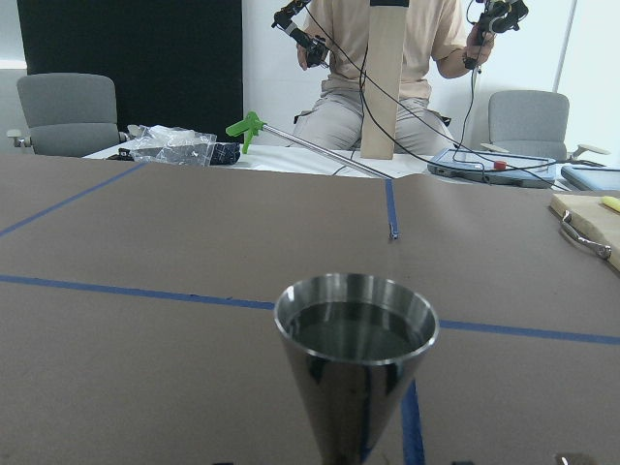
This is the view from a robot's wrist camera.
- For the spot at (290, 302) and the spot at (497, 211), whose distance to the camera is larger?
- the spot at (497, 211)
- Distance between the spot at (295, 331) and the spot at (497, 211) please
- 0.509 m
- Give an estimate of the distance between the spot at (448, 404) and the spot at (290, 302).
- 0.166 m
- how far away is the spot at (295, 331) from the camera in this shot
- 0.140 m
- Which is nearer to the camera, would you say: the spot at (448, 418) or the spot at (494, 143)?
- the spot at (448, 418)
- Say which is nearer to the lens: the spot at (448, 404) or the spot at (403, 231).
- the spot at (448, 404)
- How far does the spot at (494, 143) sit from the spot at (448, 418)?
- 2.326 m
